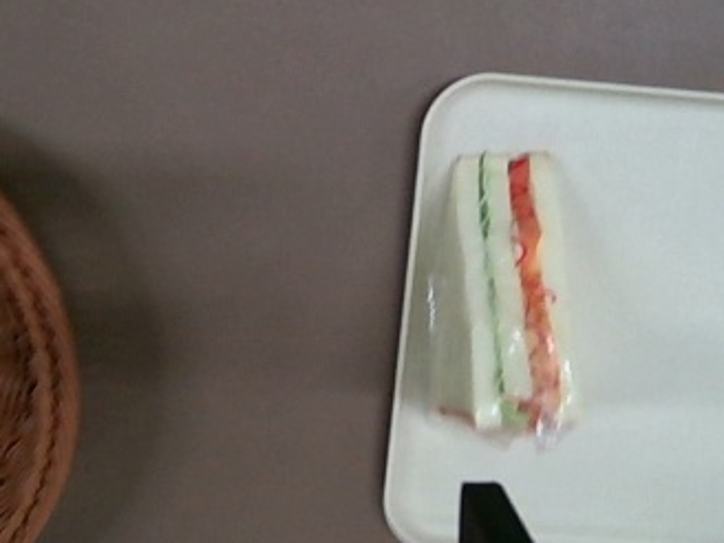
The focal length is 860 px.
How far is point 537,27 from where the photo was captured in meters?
0.437

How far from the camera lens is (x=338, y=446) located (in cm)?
48.7

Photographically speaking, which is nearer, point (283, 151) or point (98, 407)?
point (283, 151)

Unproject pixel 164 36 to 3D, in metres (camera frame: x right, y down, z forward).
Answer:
(-0.102, -0.122, 0.432)

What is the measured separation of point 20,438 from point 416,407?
0.217m

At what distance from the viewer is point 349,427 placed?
1.591ft

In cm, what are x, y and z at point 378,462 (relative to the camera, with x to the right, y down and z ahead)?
(0.9, 10.7, 49.0)

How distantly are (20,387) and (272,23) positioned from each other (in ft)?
0.777

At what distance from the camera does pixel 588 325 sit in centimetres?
47.3

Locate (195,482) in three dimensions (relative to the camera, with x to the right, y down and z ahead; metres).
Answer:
(-0.095, 0.119, 0.490)

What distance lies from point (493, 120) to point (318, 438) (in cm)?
19.9

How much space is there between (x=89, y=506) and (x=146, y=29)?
0.270 metres

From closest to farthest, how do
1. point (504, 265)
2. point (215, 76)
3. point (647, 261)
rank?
point (504, 265) → point (215, 76) → point (647, 261)

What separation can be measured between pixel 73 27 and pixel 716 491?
432 millimetres

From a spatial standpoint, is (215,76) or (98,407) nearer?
(215,76)

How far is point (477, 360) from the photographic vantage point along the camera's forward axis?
1.248 feet

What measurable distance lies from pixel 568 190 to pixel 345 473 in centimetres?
19.9

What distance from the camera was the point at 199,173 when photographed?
0.449m

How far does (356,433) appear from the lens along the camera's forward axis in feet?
1.594

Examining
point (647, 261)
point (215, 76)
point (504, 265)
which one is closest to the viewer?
point (504, 265)

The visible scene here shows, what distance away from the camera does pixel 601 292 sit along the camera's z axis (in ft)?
1.538

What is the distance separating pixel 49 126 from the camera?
0.440 meters

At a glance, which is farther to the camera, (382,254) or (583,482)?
(583,482)
